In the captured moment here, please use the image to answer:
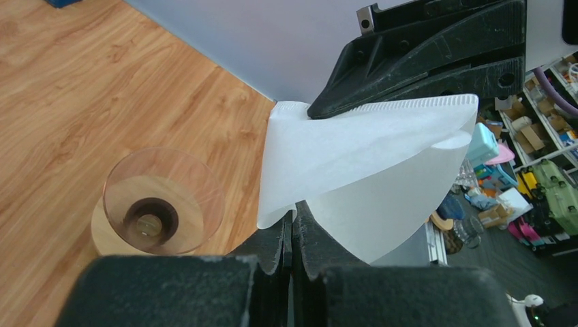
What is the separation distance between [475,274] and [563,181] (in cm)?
447.8

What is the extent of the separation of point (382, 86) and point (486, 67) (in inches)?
2.34

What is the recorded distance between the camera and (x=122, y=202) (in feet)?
1.079

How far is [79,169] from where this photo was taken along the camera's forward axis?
1.481 feet

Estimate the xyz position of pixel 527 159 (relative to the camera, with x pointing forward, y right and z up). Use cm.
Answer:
(387.9, 310.0, 9.7)

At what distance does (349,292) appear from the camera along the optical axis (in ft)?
0.102

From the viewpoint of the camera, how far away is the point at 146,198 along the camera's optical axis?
347 mm

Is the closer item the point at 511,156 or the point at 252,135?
the point at 252,135

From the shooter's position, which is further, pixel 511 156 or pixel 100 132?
pixel 511 156

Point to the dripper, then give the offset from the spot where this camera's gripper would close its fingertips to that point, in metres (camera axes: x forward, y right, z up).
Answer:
(160, 205), offset (0.204, -0.160, -0.030)

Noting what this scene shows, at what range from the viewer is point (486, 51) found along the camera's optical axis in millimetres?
159

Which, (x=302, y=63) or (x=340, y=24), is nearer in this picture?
(x=340, y=24)

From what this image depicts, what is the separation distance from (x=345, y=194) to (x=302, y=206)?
2.4cm

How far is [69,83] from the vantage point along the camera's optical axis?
20.02 inches

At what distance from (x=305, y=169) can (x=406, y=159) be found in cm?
4.4

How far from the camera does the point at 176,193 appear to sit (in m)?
0.372

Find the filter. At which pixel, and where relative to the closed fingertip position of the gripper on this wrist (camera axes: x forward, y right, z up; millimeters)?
(355, 157), offset (-17, 29, 22)

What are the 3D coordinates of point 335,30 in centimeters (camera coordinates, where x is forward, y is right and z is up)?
(71.7, 10.1, 33.1)

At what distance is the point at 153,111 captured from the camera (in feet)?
1.897
